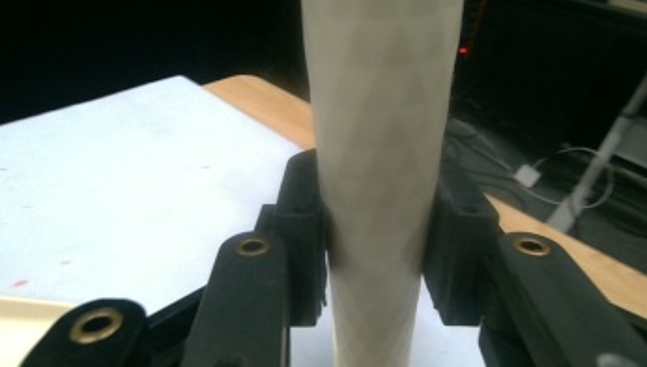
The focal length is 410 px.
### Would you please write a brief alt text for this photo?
Robot gripper holding a pale, faceted object

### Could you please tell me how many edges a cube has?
Twelve edges

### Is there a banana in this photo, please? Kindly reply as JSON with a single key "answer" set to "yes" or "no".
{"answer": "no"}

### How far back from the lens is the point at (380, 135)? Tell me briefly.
The depth of the point at (380, 135) is 6.7 centimeters.

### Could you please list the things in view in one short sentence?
A black gripper, a pale tapered object with a faceted pattern, a table with a white covering, a cream-coloured edge, a white cable and a metal leg are in view.

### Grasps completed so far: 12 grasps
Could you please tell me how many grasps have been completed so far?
12 grasps

